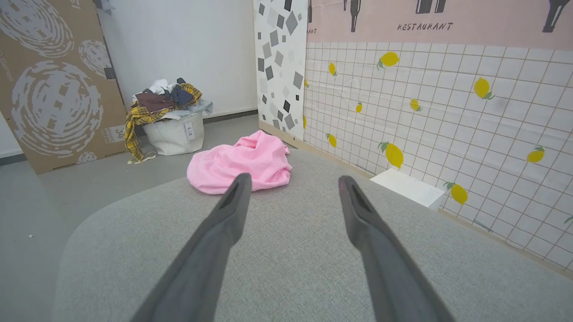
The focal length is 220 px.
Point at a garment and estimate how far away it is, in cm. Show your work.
Pixel: (255, 157)
Edge pixels: (186, 172), (285, 155)
Span in pixels = sqrt((285 - 186)**2 + (172 - 155)**2) = 100 px
Physical span ~ 19.7 cm
Depth = focal length * physical span / span in pixels = 220 * 19.7 / 100 = 43.3 cm
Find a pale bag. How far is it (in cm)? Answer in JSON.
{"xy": [176, 135], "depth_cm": 134.8}
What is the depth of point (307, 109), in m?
1.26
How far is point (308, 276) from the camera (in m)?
0.25
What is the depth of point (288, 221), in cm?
33.5
